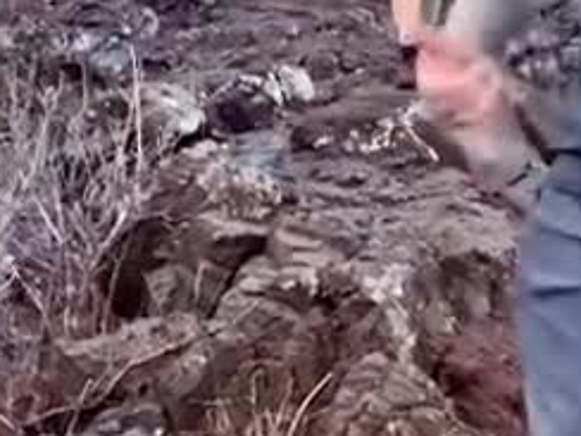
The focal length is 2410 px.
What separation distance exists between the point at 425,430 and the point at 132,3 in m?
4.08

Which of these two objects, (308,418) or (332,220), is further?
(332,220)

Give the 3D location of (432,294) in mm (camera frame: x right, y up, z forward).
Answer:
(271, -146, 4618)

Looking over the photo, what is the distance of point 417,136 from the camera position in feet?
19.4

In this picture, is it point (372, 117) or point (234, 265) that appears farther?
point (372, 117)

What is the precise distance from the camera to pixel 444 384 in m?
4.47

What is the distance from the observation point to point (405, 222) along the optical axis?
507cm

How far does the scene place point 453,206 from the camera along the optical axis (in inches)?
207

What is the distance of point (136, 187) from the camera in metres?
5.13

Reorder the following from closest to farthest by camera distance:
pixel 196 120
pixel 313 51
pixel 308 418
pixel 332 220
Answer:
pixel 308 418
pixel 332 220
pixel 196 120
pixel 313 51

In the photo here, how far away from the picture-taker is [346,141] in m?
5.94

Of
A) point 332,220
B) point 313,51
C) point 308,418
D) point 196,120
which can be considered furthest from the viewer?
point 313,51

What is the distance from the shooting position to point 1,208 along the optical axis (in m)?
5.00

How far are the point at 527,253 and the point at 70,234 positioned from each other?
2127 millimetres

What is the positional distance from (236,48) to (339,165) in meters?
1.45

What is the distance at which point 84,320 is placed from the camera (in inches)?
191

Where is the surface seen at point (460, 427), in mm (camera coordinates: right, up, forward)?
(292, -360, 4139)

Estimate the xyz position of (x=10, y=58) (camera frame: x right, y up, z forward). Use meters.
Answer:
(-0.87, 0.50, 7.54)

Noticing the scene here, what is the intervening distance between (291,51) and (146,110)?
1160 mm

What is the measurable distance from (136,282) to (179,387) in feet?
2.63

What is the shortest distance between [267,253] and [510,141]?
1.75m

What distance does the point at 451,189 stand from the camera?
5.44 meters

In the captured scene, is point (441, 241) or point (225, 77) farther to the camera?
point (225, 77)
